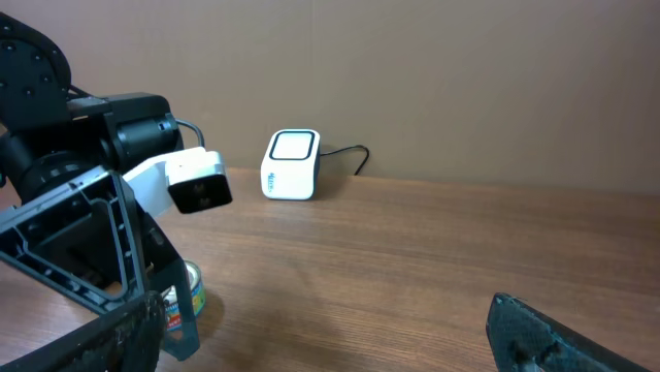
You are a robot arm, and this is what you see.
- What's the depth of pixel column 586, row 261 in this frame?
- 389 millimetres
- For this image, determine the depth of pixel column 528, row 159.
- 573 millimetres
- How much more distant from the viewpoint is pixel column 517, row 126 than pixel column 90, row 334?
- 490 millimetres
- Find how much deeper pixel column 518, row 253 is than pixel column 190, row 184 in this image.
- 172 millimetres
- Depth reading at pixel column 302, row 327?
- 319 millimetres
